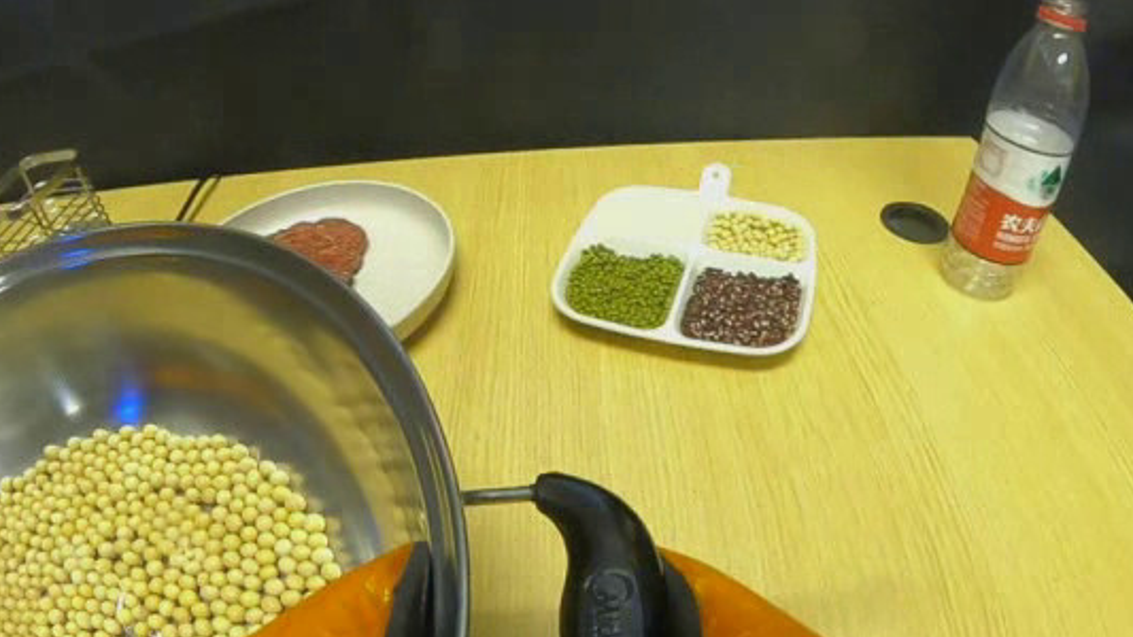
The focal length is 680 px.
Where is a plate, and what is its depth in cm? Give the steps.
Pixel: (647, 217)
Opposite edges: (576, 229), (815, 280)
Apparent span = √((815 − 576)² + (280 − 229)²) = 244 px
Real span ≈ 16.8 cm
Depth = focal length × real span ÷ apparent span = 680 × 16.8 ÷ 244 = 46.8 cm
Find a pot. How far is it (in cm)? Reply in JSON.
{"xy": [156, 323], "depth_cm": 21.7}
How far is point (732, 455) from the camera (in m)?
0.330
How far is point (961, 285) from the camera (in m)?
0.405
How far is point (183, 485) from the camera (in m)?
0.201
